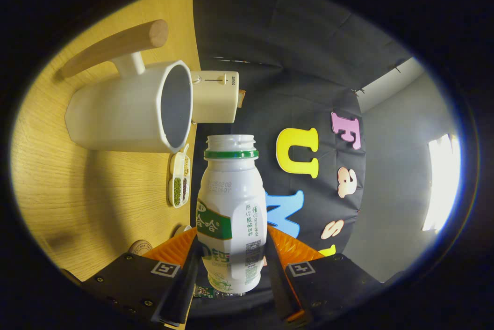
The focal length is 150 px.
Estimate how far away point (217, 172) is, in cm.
10.3
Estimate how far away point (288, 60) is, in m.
0.890
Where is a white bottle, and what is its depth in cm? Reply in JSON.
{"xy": [230, 216], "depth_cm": 9.5}
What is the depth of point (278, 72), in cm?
97.1
